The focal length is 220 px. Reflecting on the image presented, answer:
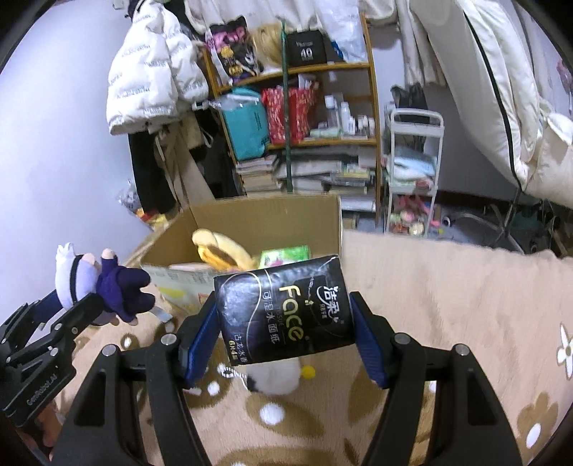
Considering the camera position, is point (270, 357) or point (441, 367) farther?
point (270, 357)

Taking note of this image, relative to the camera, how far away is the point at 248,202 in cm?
31.8

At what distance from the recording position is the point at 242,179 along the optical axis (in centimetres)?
105.0

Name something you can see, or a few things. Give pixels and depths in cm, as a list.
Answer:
- box [265, 215]: 32.6 cm
- black soft tissue pack [283, 308]: 9.8 cm

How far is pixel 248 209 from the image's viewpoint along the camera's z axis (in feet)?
1.064

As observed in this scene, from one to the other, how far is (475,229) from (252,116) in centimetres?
120.0

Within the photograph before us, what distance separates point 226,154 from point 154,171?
39.2cm

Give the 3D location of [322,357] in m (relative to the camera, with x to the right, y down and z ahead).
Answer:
(0.042, 0.138, 0.226)

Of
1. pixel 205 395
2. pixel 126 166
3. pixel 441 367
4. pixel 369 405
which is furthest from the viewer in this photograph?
pixel 126 166

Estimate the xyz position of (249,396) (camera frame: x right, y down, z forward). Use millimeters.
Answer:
(-41, 178, 199)

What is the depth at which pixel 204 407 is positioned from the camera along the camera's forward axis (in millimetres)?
190

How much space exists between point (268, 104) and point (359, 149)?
1.442 feet

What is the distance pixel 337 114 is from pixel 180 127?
0.740 metres

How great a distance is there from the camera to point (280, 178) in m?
1.027

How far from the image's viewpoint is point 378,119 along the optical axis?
2.294 ft

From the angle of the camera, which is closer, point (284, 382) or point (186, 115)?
point (284, 382)

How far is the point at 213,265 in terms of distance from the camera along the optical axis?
294 millimetres

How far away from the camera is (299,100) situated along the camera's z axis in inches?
30.00
